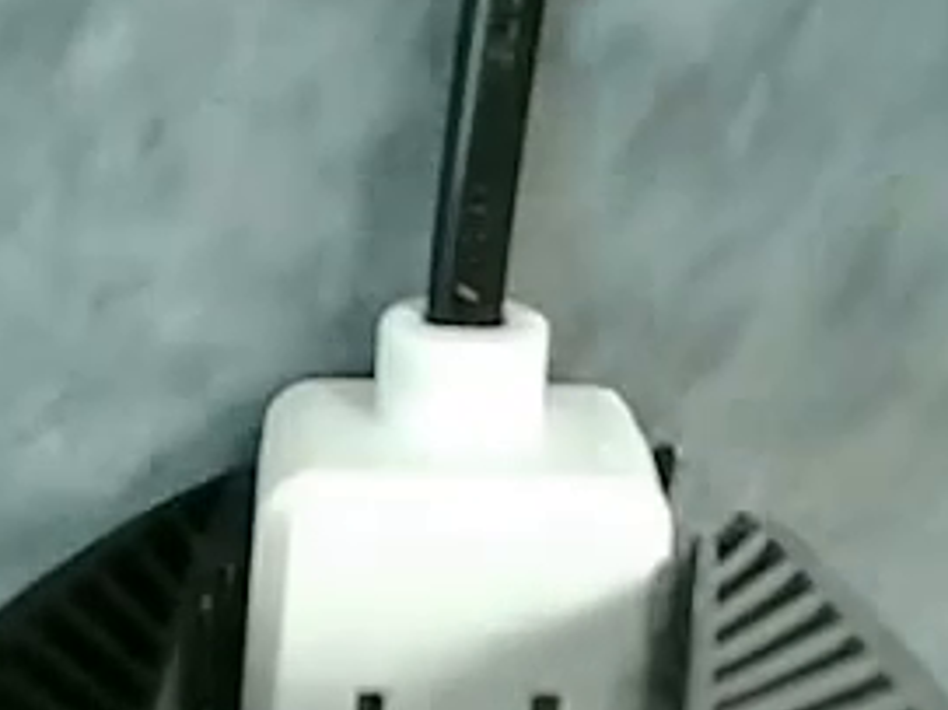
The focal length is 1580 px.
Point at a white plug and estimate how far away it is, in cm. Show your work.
Position in the image: (463, 547)
Endpoints: (248, 672), (646, 695)
Span in pixels = √((646 − 248)² + (695 − 672)²) = 399 px
True span ≈ 2.8 cm
Depth = focal length × true span / span in pixels = 1580 × 2.8 / 399 = 11.1 cm
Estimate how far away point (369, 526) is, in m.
0.105
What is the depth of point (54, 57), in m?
0.101
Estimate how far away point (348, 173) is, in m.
0.109
